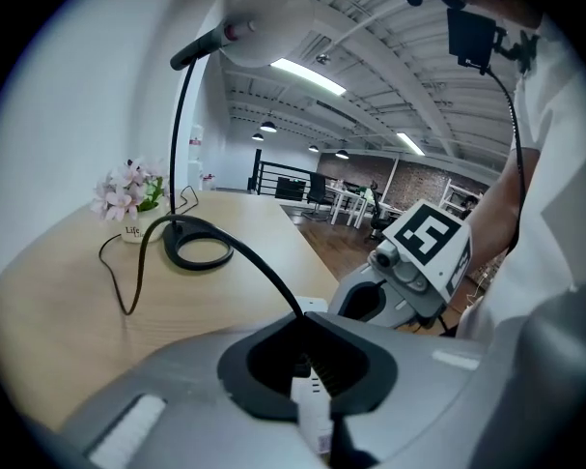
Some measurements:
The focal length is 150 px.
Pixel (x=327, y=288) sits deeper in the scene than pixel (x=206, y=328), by 0.13m.
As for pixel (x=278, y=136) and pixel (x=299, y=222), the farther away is pixel (x=278, y=136).
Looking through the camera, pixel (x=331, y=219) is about 3.19m away.
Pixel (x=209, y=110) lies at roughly 1.91m from the camera.
